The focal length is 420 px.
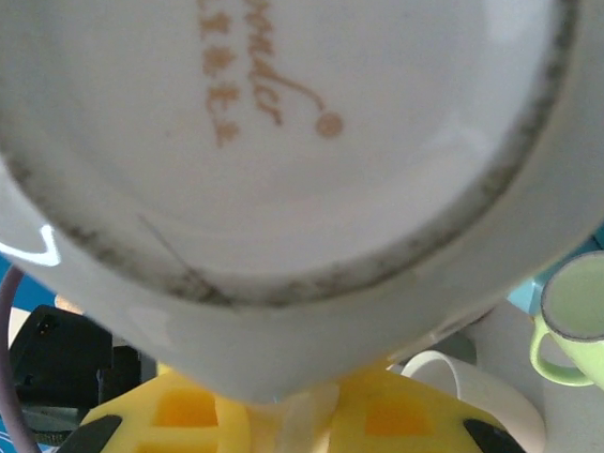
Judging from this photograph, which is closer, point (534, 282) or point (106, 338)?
point (106, 338)

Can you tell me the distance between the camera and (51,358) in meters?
0.214

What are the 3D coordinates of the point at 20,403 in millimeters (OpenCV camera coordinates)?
(-144, 90, 209)

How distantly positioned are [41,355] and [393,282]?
0.226 metres

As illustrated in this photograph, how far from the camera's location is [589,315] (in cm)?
23.6

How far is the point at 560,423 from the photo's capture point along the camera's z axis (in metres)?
0.341

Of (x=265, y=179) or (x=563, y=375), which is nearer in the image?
(x=265, y=179)

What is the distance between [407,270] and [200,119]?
0.031m

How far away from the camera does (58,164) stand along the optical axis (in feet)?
0.163

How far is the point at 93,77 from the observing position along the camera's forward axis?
0.051 meters

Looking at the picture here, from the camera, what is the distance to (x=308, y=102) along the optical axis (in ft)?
0.169

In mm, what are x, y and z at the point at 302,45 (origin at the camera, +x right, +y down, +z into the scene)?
(0, -22, 51)

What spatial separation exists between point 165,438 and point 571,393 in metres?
0.382

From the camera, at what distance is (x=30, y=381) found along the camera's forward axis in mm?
208

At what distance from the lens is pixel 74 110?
51 mm

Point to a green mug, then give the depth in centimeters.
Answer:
(589,316), 23.6 centimeters

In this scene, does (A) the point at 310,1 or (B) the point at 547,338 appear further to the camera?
(B) the point at 547,338

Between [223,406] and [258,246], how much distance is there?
1.15 inches
